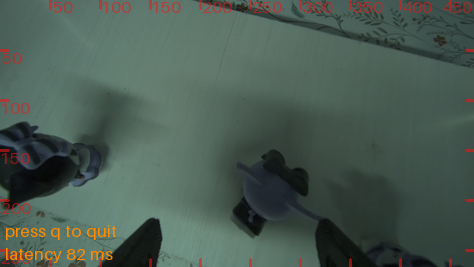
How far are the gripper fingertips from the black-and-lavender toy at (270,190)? roughly 2.8 cm
